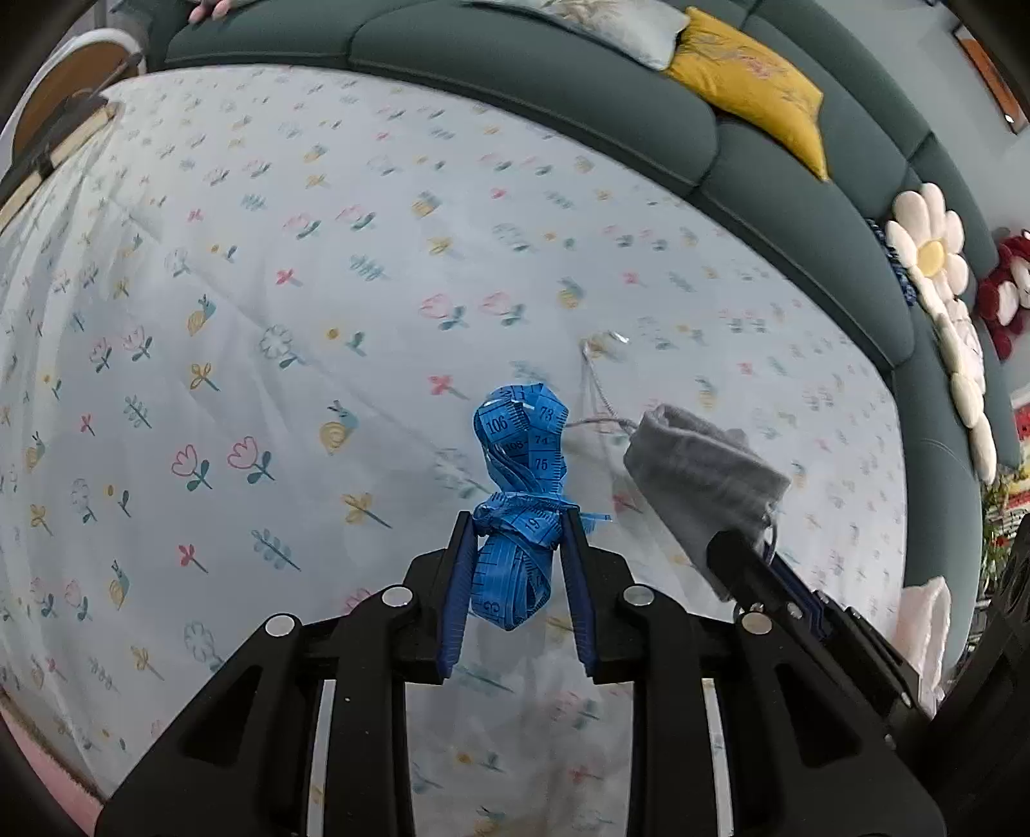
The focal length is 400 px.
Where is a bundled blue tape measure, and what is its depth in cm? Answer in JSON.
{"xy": [520, 422], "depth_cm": 11.6}
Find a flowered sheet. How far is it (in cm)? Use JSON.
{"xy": [270, 295], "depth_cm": 15.7}
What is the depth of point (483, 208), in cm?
20.9
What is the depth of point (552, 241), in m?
0.216
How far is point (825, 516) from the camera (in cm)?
21.7
